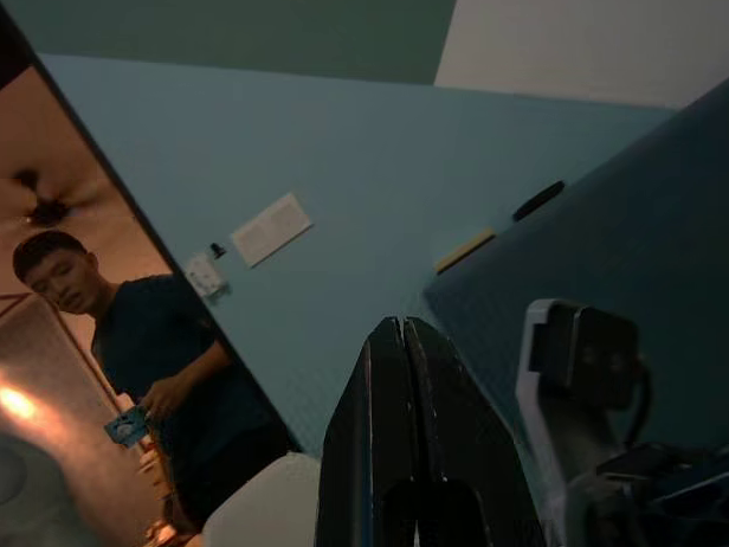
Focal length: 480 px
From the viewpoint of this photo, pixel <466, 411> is 77 mm away.
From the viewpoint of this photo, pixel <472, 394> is 81 mm away.
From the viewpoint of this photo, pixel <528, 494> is 69 mm away.
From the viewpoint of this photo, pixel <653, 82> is 880 mm away.
